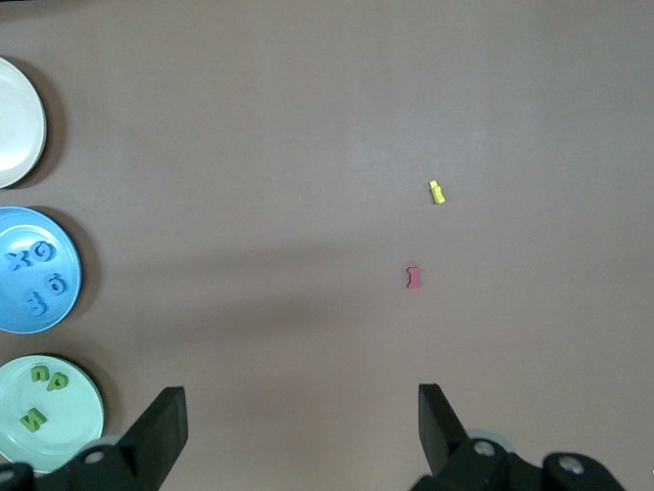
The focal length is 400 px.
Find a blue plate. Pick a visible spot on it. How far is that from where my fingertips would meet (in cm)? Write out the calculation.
Where the fingertips would meet: pixel (303, 391), depth ≈ 16.4 cm
Blue plate: pixel (39, 260), depth ≈ 61.5 cm
Forward = object depth − fingertip depth = 61.5 − 16.4 = 45.1 cm
Right of the fingertips ≈ -44.4 cm
Down from the fingertips ≈ -3.9 cm
Total distance = √(forward² + right² + down²) = √(45.1² + (-44.4)² + (-3.9)²) = 63.4 cm
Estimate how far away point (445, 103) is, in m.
0.565
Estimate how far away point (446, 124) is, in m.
0.569
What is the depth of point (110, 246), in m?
0.615
